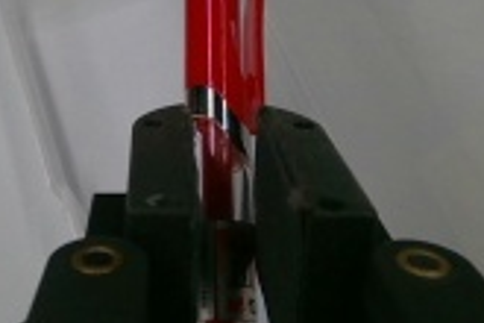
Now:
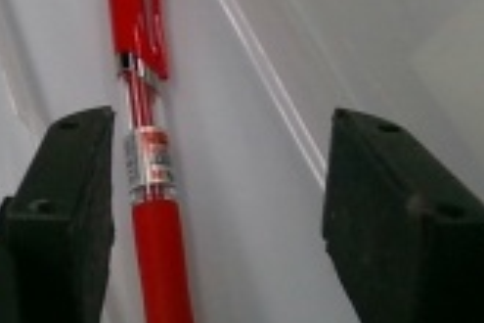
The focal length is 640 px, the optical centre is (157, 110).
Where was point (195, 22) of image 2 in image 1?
hidden
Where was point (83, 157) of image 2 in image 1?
on the gripper
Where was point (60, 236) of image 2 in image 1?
on the gripper
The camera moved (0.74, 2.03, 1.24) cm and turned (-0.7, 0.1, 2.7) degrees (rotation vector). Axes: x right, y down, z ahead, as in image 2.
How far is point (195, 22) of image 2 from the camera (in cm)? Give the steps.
Same point in image 1: hidden, so can't triangulate
Estimated depth ≈ 18.7 cm
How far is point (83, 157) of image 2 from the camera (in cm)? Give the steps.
Same point in image 1: it moves with the camera, so can't triangulate
Estimated depth ≈ 8.6 cm
